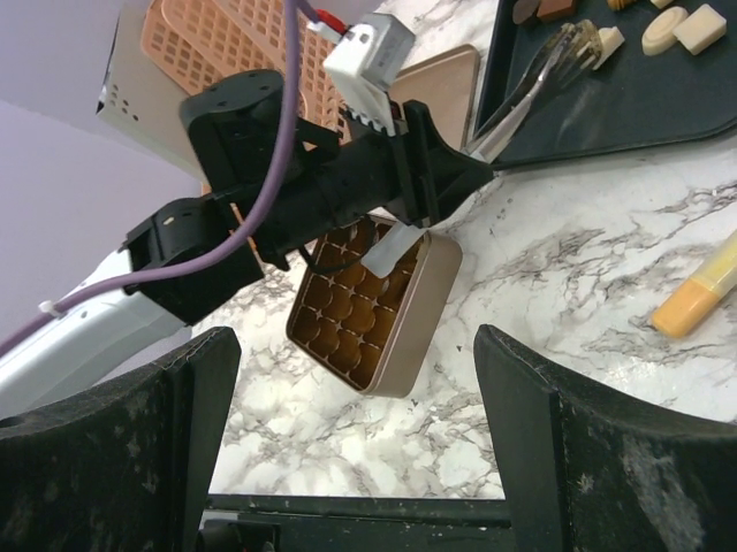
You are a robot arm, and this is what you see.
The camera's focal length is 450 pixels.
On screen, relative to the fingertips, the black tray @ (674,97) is higher.
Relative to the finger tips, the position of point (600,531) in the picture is lower.
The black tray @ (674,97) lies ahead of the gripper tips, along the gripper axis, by 10 in.
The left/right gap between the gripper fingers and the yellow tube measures 9 in right.
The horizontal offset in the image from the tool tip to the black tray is 10 in right.
